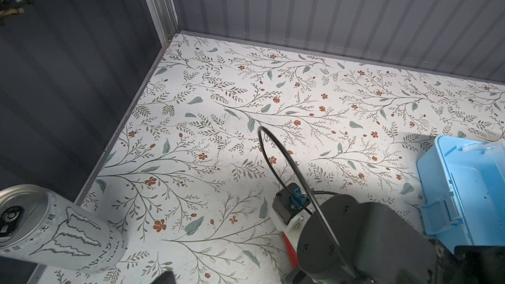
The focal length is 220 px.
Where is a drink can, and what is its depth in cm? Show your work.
Pixel: (44, 229)
Edge pixels: (42, 264), (56, 193)
Size in the image = √((56 - 42)² + (264 - 193)²) = 72 px
True size ≈ 6.6 cm
Depth = focal length × true size / size in the image = 220 × 6.6 / 72 = 20.2 cm
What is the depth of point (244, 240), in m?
0.342
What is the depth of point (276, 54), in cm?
58.5
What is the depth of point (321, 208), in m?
0.170
